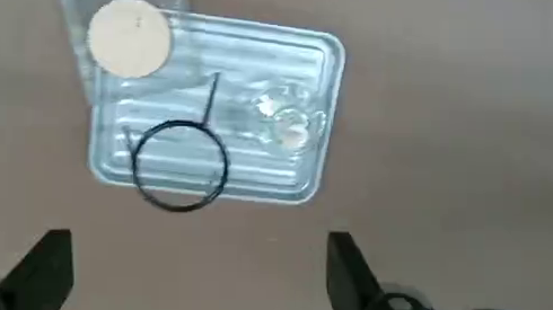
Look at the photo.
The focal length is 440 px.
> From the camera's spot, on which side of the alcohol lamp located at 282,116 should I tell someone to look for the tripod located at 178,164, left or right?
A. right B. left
B.
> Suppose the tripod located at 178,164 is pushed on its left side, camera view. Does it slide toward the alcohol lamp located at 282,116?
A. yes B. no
A.
